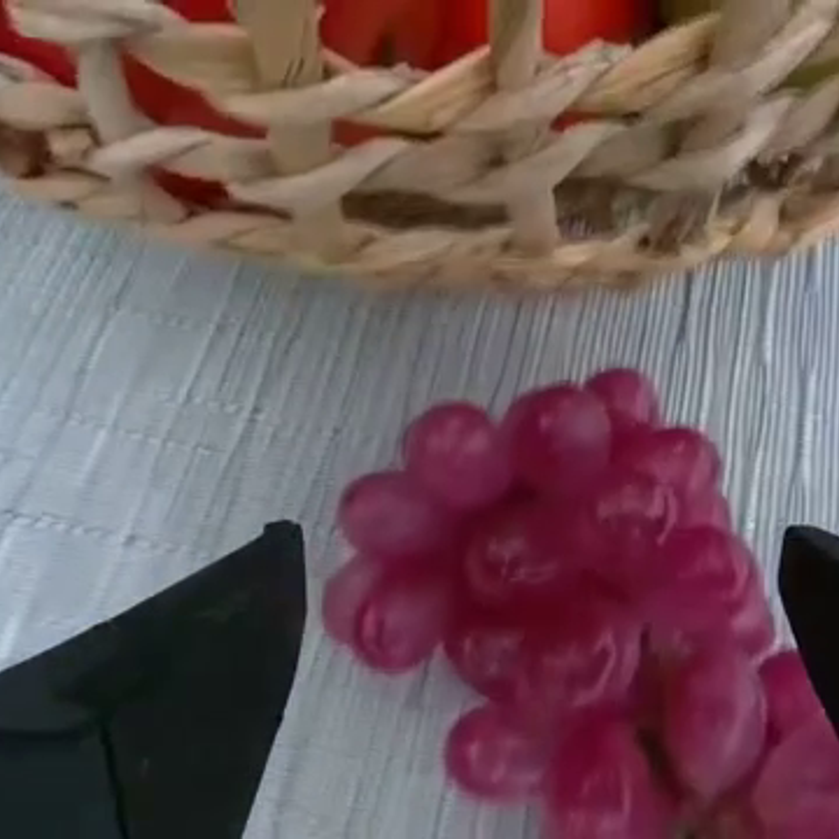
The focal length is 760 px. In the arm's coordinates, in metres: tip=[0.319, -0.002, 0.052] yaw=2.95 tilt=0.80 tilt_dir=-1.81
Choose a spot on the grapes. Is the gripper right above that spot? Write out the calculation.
Grapes: pixel (583, 586)
Spot straight below the gripper: (545, 574)
Error right in the image: about 0.006 m
Error up in the image: about -0.001 m
Image right, in the arm's axes = (cos(yaw), sin(yaw)) = (cos(2.95), sin(2.95)) = (-0.982, 0.190)
Image up, in the arm's axes = (-sin(yaw), cos(yaw)) = (-0.190, -0.982)
Move = error right * image right + error up * image up = 0.006 * (-0.982, 0.190) + (-0.001) * (-0.190, -0.982) = (-0.006, 0.002) m
Target = tip + move = (0.319, -0.002) + (-0.006, 0.002) = (0.313, 0.000) m
Length of the move = sqrt((-0.006)^2 + 0.002^2) = 0.006 m
Lined up (within 0.02 m)? 0.006 < 0.02, so yes
